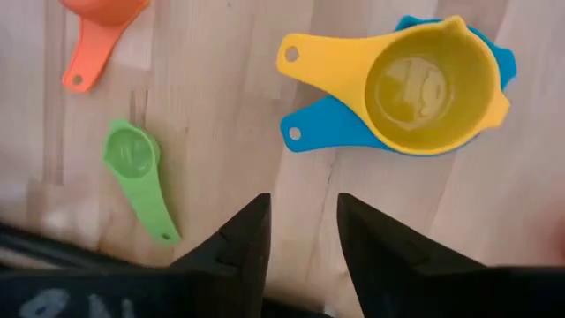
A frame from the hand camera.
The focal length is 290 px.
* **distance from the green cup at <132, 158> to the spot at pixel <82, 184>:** 89 millimeters
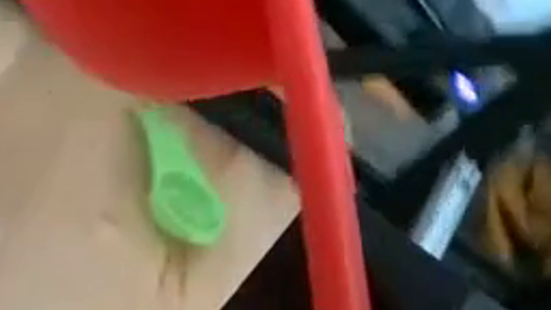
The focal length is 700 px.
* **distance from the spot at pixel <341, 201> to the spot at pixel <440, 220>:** 532 millimeters
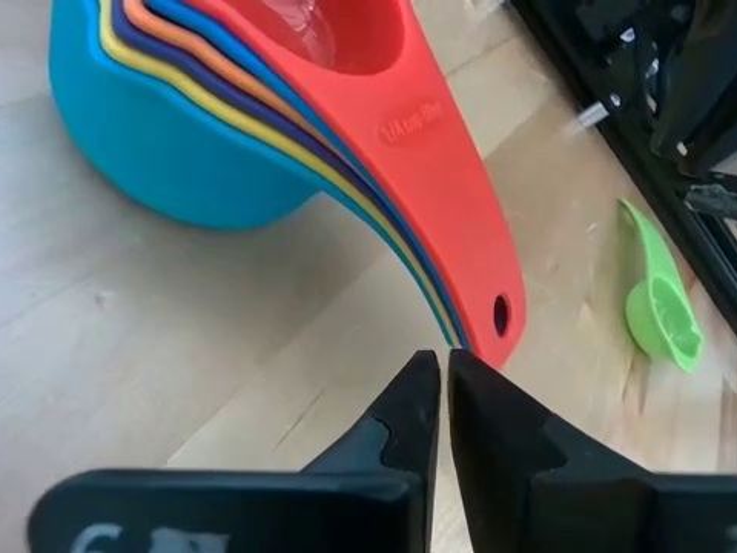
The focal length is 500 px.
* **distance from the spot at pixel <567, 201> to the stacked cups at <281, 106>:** 239 millimeters
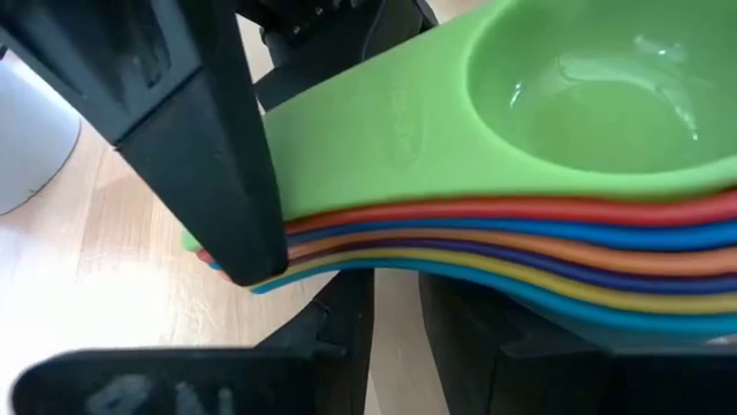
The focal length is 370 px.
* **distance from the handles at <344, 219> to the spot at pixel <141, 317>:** 139 millimeters
